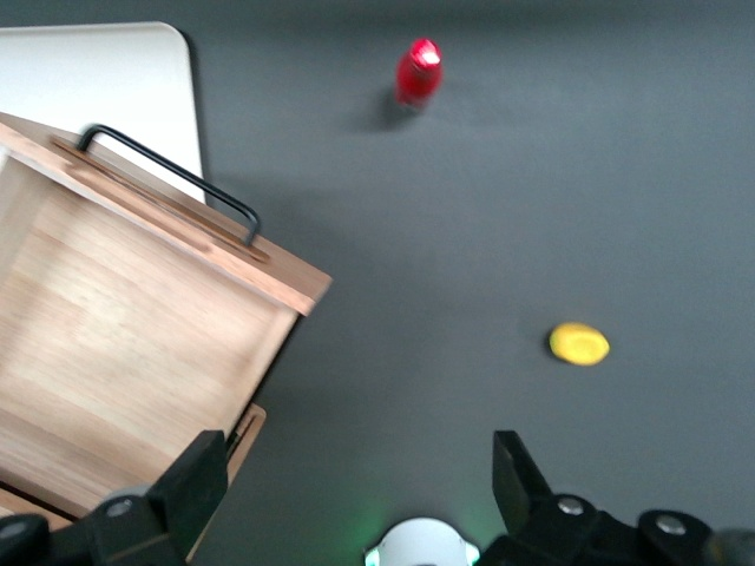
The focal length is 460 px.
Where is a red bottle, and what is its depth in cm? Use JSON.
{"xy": [420, 67], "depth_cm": 45.4}
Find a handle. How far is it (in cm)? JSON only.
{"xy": [98, 129], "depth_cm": 37.7}
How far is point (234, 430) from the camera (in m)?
0.437
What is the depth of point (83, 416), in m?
0.480
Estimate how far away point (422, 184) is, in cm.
64.9
